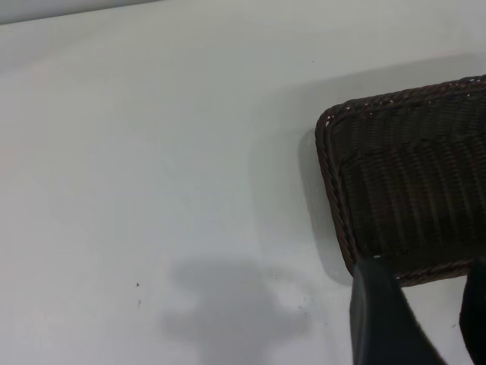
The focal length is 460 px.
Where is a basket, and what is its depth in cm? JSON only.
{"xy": [402, 155], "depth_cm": 56.3}
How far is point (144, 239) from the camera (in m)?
0.577
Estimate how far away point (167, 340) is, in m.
0.550
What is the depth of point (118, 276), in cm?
56.8
